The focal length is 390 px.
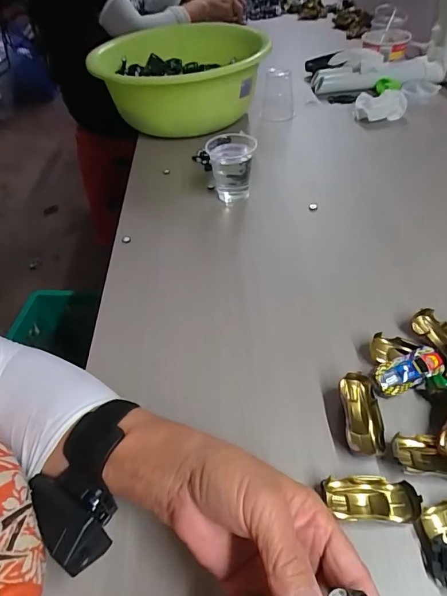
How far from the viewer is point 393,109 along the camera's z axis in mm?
651

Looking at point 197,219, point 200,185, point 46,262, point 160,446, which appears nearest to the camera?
point 160,446

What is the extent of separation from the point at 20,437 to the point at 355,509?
247 mm

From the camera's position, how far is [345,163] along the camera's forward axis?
0.589 metres

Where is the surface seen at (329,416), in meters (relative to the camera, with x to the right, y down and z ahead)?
(0.090, 0.100, 0.325)

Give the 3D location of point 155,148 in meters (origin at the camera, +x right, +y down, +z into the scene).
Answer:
(-0.117, -0.256, 0.658)

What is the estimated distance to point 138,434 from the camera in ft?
0.839

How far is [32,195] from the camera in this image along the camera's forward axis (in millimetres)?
2004

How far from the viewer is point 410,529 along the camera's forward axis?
0.263m

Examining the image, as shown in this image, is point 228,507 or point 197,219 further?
point 197,219

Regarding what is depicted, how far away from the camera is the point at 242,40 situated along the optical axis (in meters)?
0.680

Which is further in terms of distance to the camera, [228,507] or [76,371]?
[76,371]

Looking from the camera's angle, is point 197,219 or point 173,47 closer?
point 197,219

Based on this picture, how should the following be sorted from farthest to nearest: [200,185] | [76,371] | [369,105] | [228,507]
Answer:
[369,105], [200,185], [76,371], [228,507]

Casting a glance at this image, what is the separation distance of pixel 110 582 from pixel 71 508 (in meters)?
0.064

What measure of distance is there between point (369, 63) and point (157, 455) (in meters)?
0.808

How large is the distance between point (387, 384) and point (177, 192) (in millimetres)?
409

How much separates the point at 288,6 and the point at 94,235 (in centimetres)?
107.5

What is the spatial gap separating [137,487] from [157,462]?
0.024 metres

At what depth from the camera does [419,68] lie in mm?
746

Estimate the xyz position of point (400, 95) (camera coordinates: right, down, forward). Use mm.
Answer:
(298, -339, 647)

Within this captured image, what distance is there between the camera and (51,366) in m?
0.326

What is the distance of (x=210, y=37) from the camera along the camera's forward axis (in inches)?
27.86
